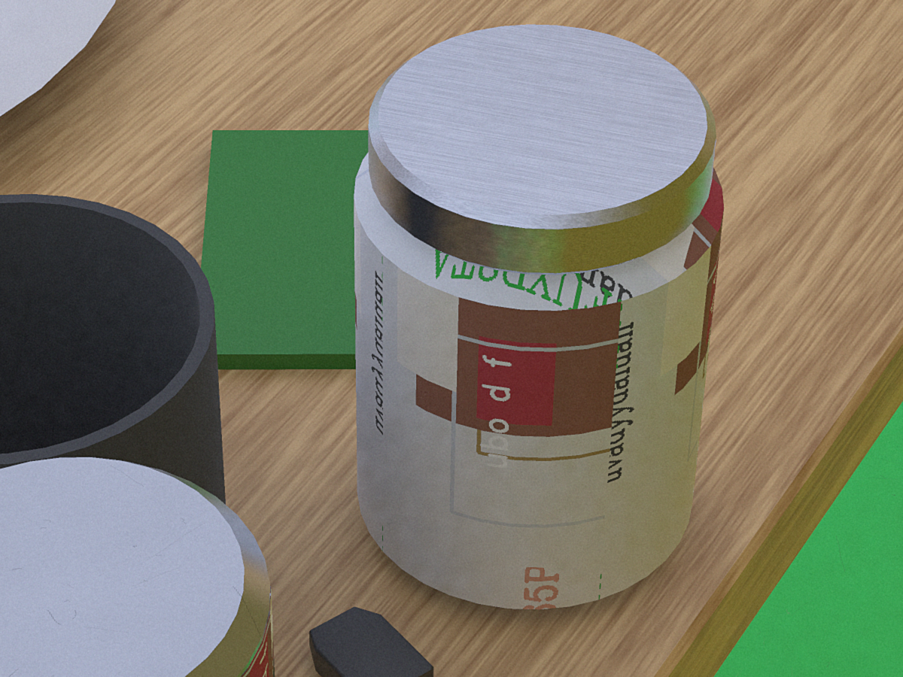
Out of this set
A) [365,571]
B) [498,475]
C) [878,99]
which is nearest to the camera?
[498,475]

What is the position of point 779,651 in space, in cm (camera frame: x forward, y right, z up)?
(147.1, 19.1, -18.3)

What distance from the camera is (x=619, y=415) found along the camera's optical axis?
0.525m

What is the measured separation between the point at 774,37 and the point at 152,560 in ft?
1.277

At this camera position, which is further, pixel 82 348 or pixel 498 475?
pixel 82 348

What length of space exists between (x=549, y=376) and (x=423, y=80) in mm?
68

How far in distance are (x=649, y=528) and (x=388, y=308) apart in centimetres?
8.1

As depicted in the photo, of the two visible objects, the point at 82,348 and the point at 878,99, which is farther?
the point at 878,99

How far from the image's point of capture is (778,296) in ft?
2.135

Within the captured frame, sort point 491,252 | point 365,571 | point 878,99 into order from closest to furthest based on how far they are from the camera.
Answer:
point 491,252
point 365,571
point 878,99

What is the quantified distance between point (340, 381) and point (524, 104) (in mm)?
125

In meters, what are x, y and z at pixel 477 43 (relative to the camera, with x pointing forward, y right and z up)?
(0.538, 0.006, 0.063)

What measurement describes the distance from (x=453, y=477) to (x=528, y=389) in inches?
1.27

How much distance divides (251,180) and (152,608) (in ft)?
0.965

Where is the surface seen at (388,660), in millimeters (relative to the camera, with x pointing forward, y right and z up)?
(542, -13, -69)

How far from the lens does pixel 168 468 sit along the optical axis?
51.1 cm

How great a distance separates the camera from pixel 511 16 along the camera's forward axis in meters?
0.750

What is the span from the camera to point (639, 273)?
506mm

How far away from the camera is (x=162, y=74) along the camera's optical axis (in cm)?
72.4

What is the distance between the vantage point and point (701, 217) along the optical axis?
51.9 cm

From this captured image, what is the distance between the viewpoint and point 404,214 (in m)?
0.507

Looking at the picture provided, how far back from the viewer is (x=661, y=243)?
0.506 metres

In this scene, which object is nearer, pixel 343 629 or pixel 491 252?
pixel 491 252
